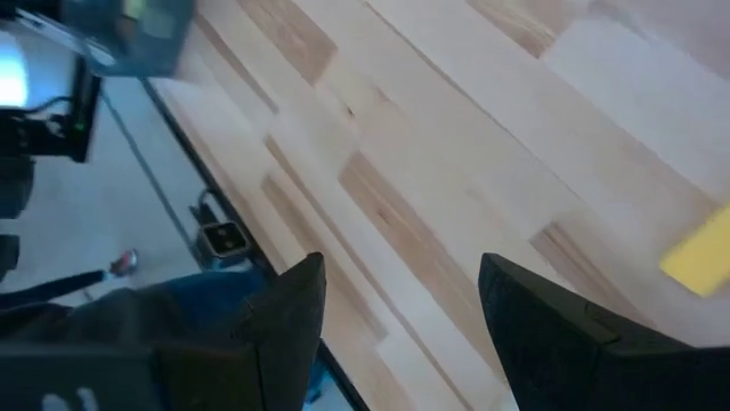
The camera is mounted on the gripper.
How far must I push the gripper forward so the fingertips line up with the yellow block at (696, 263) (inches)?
2.9in
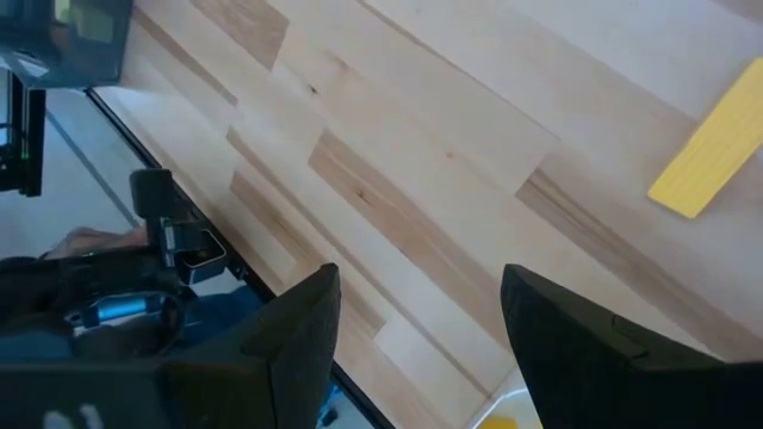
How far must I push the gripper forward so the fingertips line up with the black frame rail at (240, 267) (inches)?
10.7in
